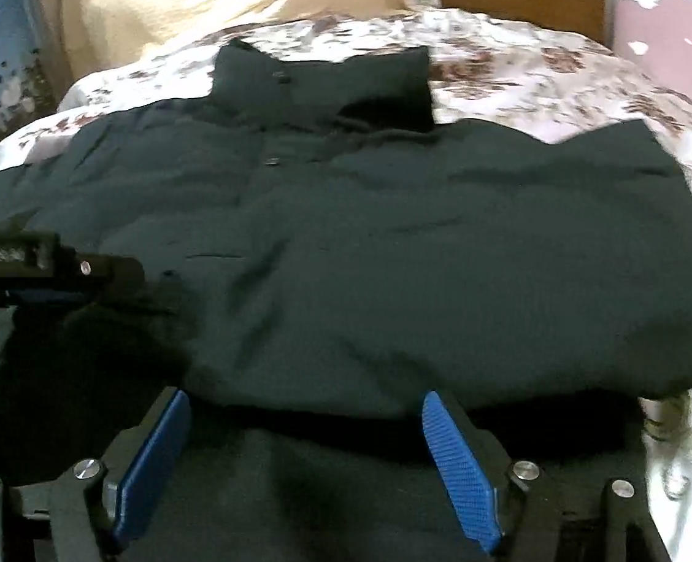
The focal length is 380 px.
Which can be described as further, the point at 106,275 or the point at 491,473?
the point at 106,275

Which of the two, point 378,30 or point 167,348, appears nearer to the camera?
point 167,348

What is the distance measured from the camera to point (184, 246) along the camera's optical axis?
21.7 centimetres

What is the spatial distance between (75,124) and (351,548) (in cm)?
53.6

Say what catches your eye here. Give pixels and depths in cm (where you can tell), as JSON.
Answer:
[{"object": "dark jacket", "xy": [362, 260]}, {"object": "floral bedspread", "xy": [575, 57], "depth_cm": 61.6}]

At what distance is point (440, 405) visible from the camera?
10.2cm

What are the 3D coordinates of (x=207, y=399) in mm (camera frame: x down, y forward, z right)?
(53, 155, -61)

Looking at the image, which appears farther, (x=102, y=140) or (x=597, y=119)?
(x=597, y=119)

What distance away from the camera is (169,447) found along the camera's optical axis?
0.08 meters

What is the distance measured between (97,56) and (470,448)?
135.3cm

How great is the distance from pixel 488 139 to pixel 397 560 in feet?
1.06

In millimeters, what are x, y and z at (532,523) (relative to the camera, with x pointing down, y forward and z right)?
(44, 54, 37)

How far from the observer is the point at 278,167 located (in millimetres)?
293

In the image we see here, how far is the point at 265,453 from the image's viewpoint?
0.14 metres

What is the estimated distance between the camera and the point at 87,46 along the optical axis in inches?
33.03

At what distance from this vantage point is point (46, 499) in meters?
0.05

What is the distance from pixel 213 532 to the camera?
117 millimetres

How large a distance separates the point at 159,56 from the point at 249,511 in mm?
771
